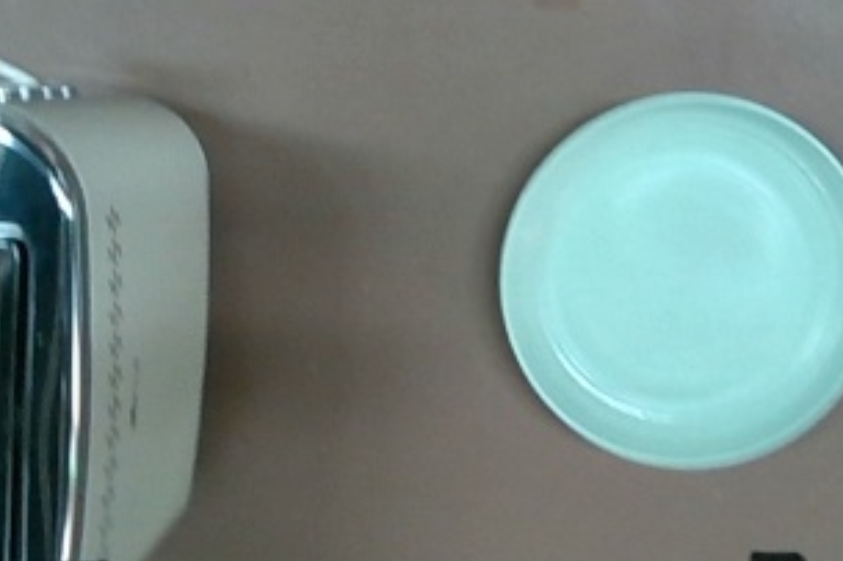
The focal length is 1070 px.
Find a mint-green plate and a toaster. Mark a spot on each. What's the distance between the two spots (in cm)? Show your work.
Mint-green plate: pixel (692, 247), depth ≈ 57.7 cm
Toaster: pixel (15, 219), depth ≈ 40.4 cm
Gap in the image plane ≈ 28.7 cm
Depth gap = 57.7 - 40.4 = 17.3 cm
Straight-line distance = √(gap in the image plane² + depth gap²) = √(28.7² + 17.3²) = 33.5 cm
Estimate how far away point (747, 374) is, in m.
0.582
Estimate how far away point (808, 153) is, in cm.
55.9
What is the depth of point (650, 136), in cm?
56.5
